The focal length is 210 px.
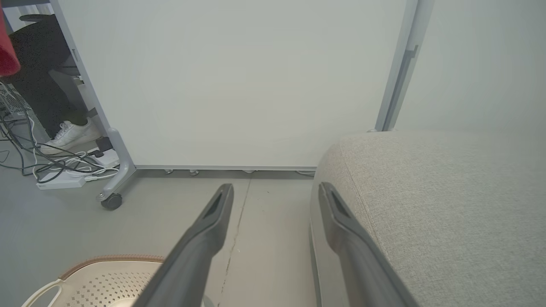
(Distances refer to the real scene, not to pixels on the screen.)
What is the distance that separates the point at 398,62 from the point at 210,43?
1.806 ft

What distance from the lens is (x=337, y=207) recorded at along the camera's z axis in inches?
3.48

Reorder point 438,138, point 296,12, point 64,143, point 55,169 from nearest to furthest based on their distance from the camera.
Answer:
point 438,138
point 296,12
point 55,169
point 64,143

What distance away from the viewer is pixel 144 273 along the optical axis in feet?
1.37

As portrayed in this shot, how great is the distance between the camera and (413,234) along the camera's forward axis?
0.737 feet

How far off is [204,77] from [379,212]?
0.59 meters

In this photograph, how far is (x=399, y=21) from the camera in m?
0.56

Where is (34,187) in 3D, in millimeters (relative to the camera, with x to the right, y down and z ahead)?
(-978, 146, 827)

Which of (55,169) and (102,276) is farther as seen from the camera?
(55,169)

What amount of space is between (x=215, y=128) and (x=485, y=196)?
68.5 cm

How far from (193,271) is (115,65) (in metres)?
0.77

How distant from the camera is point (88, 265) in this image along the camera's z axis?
0.40 metres

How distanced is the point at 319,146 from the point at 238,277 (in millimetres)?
491

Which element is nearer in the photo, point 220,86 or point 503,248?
point 503,248

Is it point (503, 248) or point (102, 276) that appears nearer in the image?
point (503, 248)

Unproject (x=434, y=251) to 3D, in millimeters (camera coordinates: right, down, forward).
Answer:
(161, 98, 203)

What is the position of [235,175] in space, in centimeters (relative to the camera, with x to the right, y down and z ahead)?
(-15.0, 9.8, 88.3)

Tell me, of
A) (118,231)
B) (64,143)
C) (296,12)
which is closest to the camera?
(296,12)

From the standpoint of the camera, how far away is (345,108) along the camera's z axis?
692mm

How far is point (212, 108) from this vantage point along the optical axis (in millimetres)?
696

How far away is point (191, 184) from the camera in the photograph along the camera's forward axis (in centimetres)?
83.6

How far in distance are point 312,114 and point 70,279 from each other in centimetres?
71.6

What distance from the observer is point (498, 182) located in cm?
27.0
